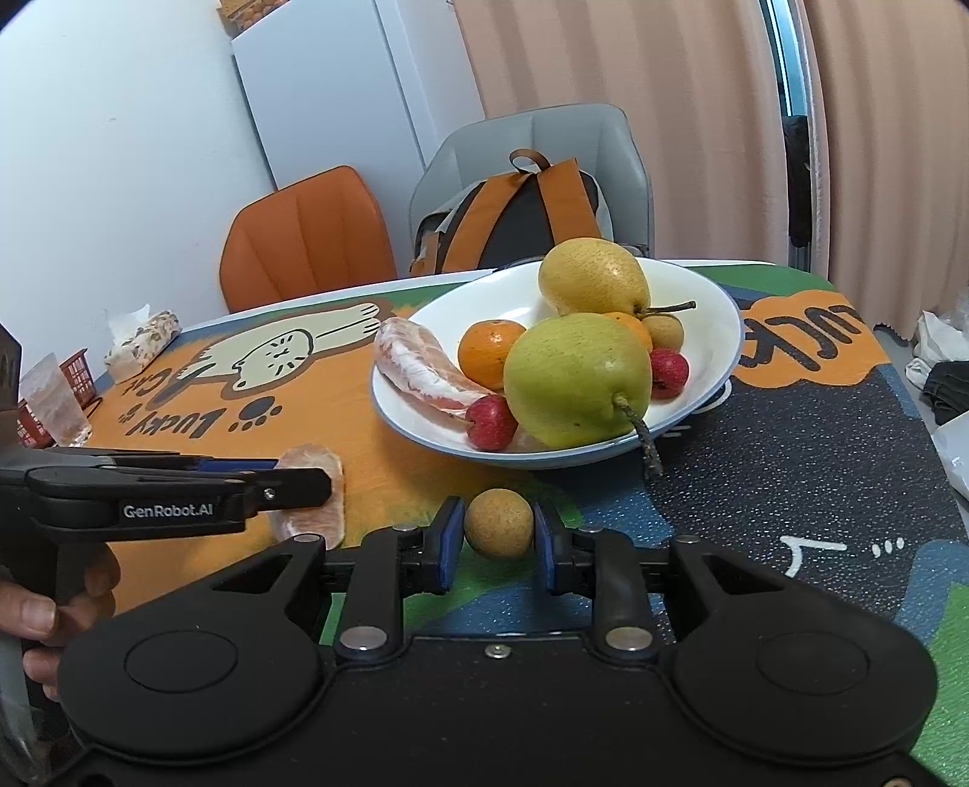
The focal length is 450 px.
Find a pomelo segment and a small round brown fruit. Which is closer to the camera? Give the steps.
Pomelo segment: pixel (315, 515), depth ≈ 17.5 cm
Small round brown fruit: pixel (500, 524), depth ≈ 13.1 cm
Compare the depths: 13.1 < 17.5
Answer: small round brown fruit
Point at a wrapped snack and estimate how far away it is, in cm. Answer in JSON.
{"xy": [143, 339], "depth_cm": 56.0}
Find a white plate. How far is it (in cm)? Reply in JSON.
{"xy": [709, 321], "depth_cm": 22.5}
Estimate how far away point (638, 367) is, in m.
0.16
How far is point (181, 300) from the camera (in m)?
0.89
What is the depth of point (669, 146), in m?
1.16
